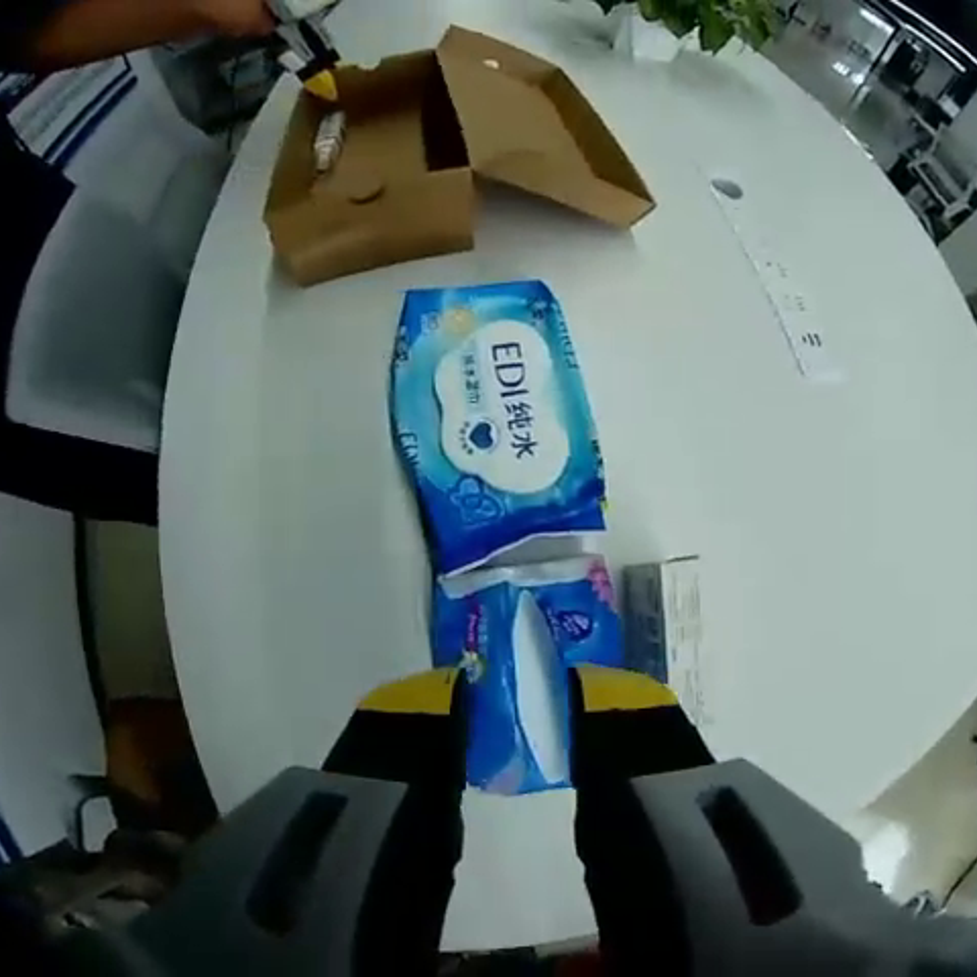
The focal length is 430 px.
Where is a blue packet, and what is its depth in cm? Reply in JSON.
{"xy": [495, 432], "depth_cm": 25.0}
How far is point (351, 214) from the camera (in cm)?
24.4
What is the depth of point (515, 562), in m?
0.234
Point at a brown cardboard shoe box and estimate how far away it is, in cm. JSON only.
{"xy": [332, 233], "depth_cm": 25.4}
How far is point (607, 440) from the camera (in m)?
0.290
